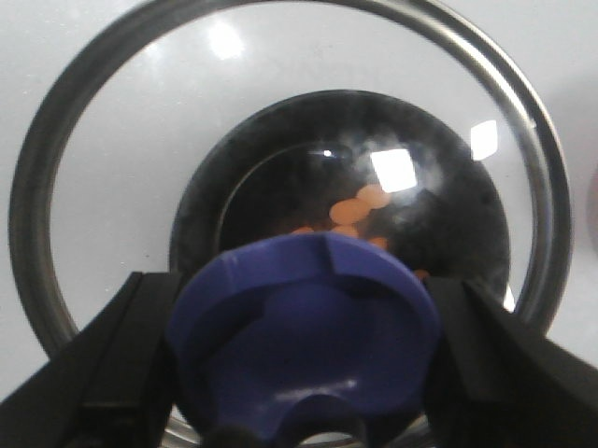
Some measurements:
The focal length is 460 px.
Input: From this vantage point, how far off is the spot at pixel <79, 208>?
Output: 31.5 cm
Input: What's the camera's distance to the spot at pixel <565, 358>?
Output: 7.6 cm
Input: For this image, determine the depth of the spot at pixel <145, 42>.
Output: 12.8 cm
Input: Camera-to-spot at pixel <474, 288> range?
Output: 9.9 cm
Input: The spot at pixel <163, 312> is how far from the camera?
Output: 9.1 cm
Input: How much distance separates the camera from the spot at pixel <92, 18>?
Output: 32.1 cm
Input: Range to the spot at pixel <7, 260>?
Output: 31.2 cm
